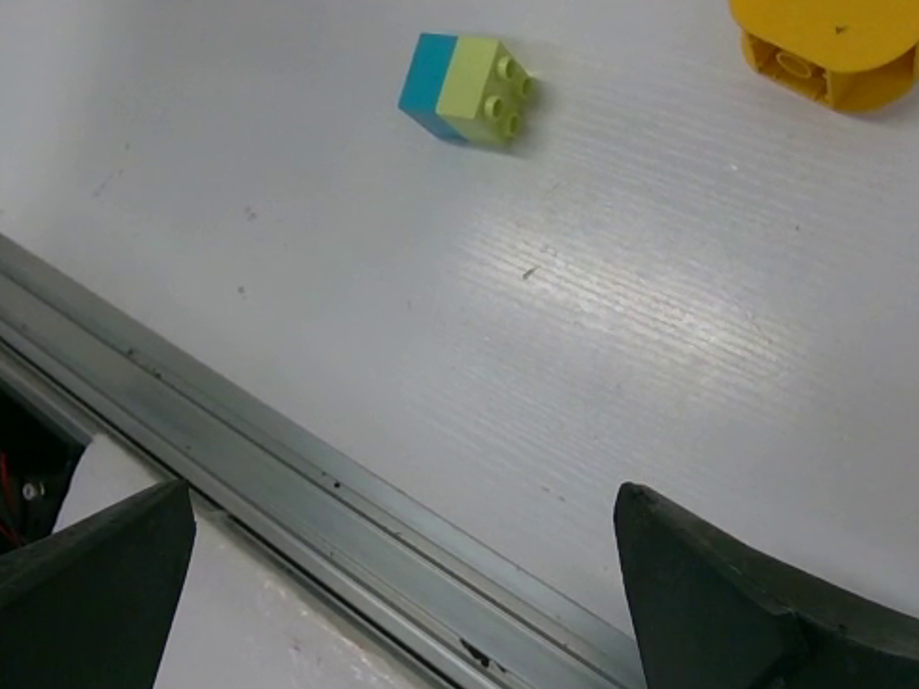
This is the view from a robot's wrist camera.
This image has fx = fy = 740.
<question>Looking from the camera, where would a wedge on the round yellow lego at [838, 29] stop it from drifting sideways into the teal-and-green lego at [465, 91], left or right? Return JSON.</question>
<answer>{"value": "left"}</answer>
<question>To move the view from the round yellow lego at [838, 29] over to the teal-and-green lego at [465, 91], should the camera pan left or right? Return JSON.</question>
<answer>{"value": "left"}</answer>
